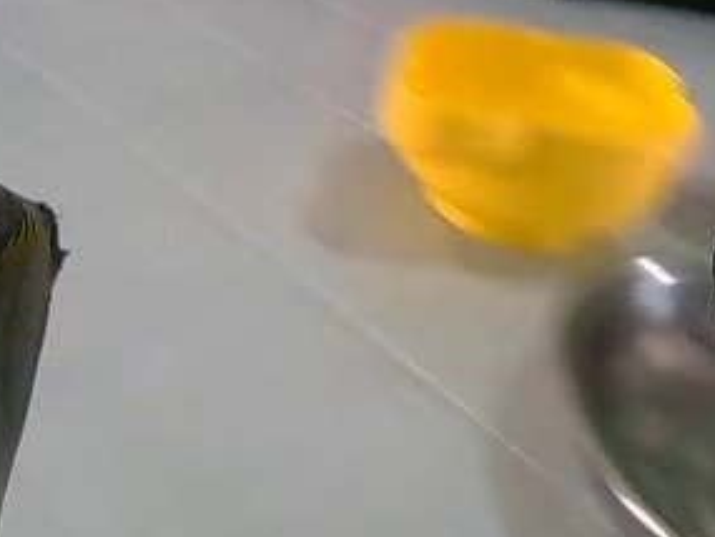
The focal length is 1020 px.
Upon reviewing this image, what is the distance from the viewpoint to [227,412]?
0.259m

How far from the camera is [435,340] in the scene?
0.306 metres

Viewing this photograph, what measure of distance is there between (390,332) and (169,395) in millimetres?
75

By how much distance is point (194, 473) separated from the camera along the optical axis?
0.238m

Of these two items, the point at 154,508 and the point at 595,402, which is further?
the point at 595,402

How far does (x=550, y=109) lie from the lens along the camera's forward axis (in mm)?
419

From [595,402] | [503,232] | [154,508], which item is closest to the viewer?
[154,508]

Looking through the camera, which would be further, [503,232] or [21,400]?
[503,232]

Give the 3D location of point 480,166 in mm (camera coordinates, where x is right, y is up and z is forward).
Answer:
(39, 33, 333)

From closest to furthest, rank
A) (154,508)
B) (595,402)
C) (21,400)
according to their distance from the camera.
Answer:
(21,400) < (154,508) < (595,402)

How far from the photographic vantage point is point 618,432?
0.275 meters

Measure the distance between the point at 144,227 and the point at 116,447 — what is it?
107mm

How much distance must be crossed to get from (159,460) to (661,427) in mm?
134

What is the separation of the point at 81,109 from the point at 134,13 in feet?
0.436

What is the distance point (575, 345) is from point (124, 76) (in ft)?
0.814

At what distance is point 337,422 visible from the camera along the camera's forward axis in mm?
265

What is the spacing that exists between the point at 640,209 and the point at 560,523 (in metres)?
0.137

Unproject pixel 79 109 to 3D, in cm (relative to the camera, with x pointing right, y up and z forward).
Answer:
(-11.2, 6.4, 39.9)

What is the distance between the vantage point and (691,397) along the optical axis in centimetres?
29.3

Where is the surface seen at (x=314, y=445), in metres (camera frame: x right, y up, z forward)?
(-0.011, -0.043, 0.256)

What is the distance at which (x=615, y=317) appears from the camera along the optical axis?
0.295 metres

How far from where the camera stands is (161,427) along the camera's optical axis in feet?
0.816
